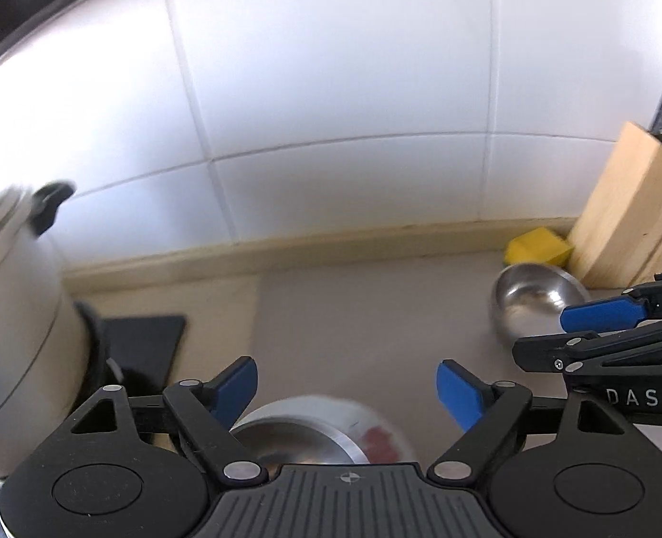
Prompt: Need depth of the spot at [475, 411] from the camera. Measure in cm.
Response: 10.1 cm.

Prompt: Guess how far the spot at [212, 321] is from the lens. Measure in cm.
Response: 42.1 cm.

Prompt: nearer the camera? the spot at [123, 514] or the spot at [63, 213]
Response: The spot at [123, 514].

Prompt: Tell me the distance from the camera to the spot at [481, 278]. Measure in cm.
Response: 41.1 cm.

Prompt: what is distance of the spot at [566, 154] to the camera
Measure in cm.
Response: 36.2 cm.

